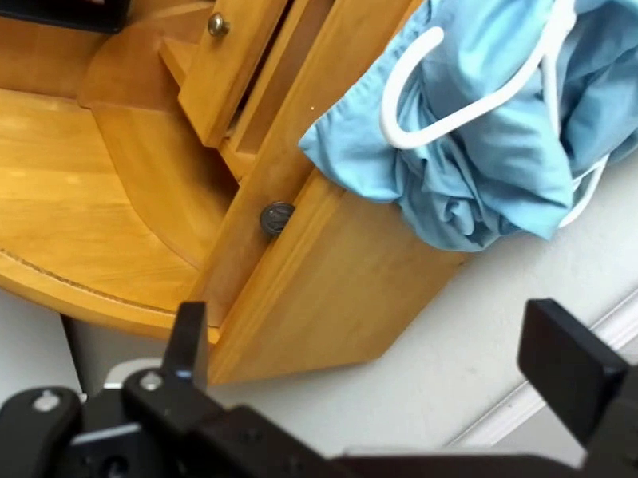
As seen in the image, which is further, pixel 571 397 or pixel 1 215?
pixel 1 215

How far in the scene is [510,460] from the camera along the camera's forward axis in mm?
99

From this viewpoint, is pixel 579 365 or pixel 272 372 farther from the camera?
pixel 272 372

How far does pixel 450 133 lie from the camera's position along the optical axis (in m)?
0.361

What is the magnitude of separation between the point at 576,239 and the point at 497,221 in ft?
0.567

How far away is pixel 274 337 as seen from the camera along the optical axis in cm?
52.0

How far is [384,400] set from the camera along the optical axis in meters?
0.700

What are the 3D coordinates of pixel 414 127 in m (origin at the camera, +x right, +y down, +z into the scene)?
(0.056, -0.066, 0.357)

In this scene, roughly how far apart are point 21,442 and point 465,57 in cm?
27.4

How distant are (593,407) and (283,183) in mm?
330

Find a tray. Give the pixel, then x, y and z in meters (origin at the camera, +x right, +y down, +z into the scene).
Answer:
(31, 11), at (-0.296, -0.235, 0.580)

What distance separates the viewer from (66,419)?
99 mm

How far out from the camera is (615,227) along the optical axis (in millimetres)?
522

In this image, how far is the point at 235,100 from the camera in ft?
1.784

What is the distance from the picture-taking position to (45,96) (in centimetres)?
69.1

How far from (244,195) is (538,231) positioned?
8.37 inches

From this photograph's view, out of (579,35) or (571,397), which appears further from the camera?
(579,35)

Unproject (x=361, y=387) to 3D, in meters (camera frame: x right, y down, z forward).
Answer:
(0.051, 0.184, 0.730)
